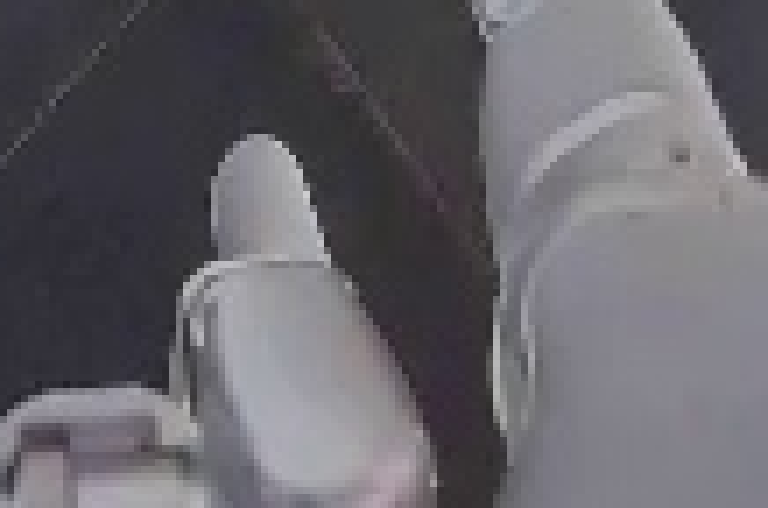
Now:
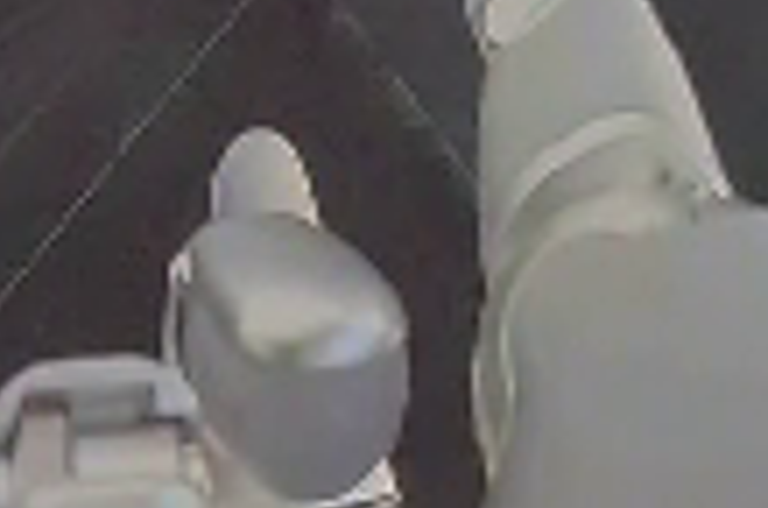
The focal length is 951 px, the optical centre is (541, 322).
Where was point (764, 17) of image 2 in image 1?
out of view
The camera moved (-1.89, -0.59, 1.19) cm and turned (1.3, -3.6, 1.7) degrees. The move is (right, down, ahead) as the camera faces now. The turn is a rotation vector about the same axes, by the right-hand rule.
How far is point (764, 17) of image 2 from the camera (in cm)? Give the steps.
In image 1: out of view, so can't triangulate
Estimated depth ~ 106.1 cm
